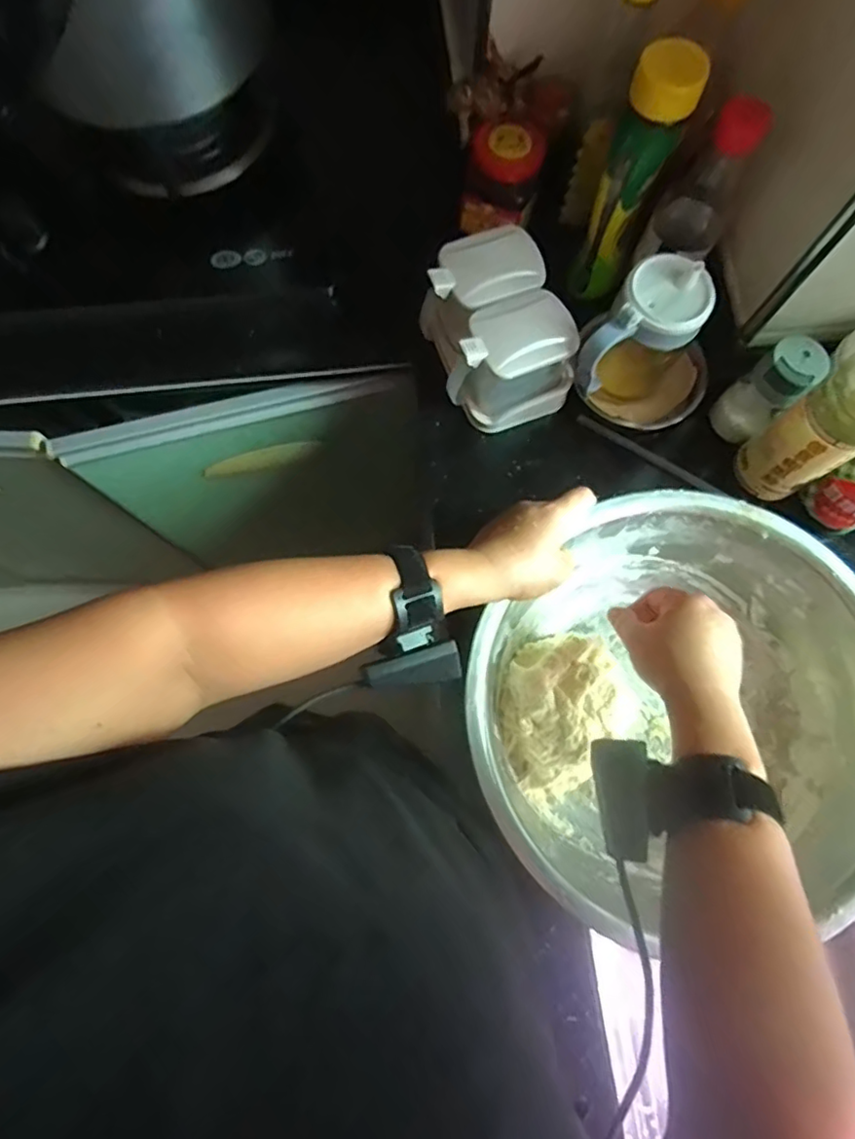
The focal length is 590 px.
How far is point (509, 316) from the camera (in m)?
0.535
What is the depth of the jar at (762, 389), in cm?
56.6
